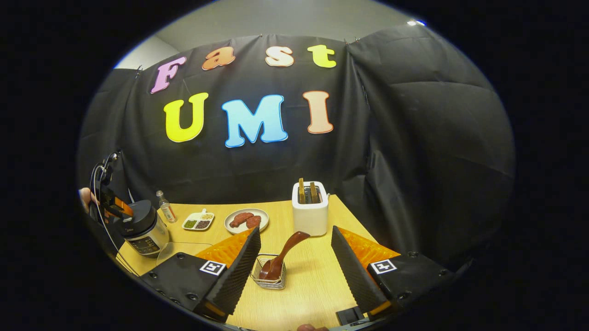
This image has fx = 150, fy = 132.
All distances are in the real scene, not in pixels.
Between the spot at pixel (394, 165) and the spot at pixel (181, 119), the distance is 52.3 in.
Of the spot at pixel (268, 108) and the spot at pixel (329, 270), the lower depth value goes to the spot at pixel (329, 270).
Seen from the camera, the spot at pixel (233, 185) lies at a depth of 33.3 in.
